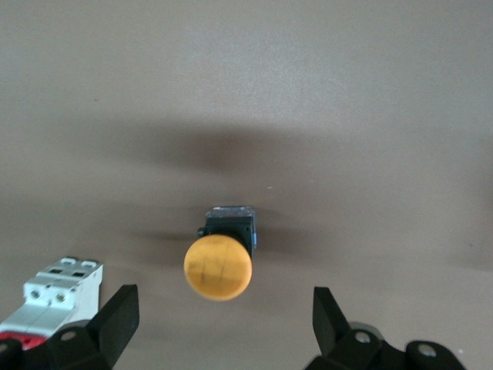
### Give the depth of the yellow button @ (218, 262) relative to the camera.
Approximately 16.3 centimetres.

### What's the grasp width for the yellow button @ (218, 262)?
Approximately 3.8 centimetres.

